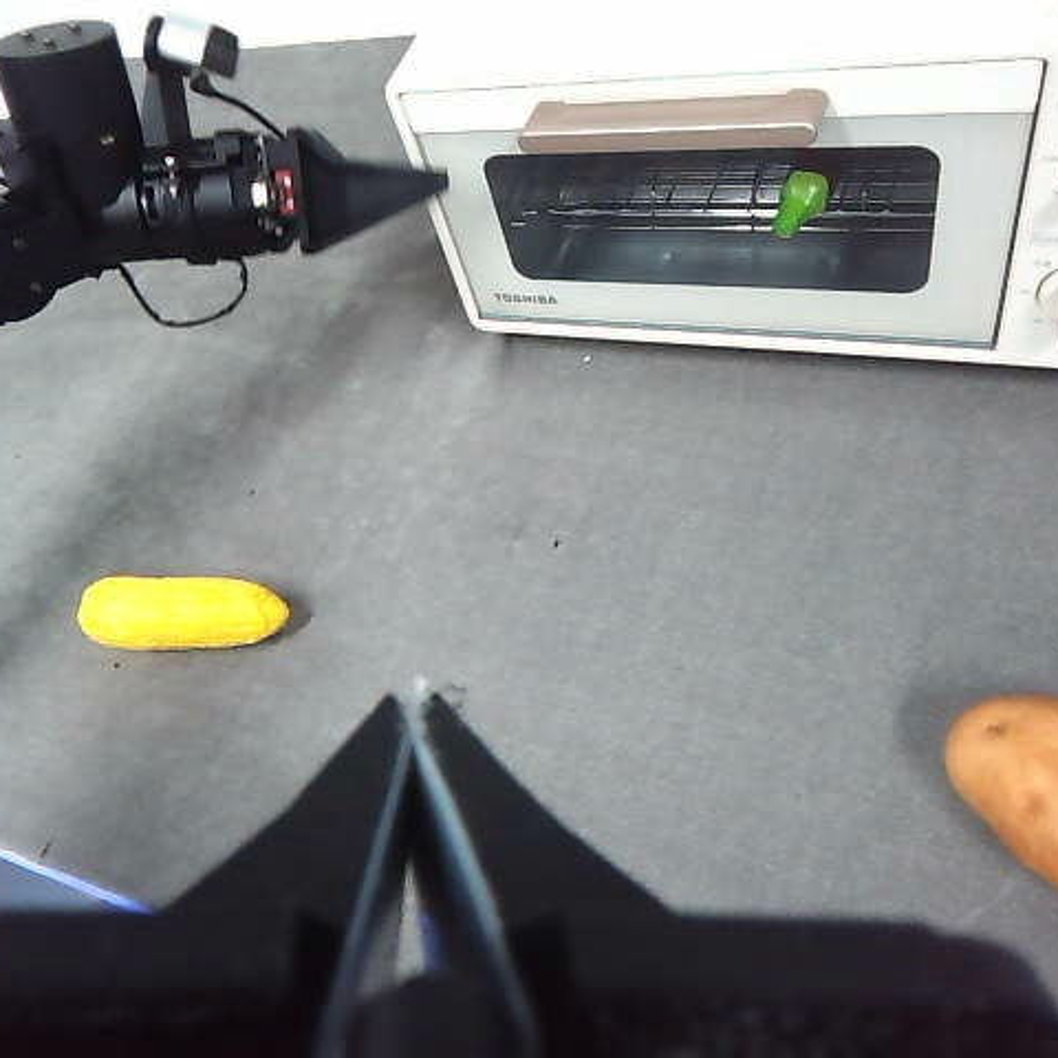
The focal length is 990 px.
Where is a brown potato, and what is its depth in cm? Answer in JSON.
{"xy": [1041, 794], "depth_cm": 36.9}
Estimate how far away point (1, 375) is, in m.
0.816
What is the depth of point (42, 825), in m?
0.560
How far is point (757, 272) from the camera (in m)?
0.524
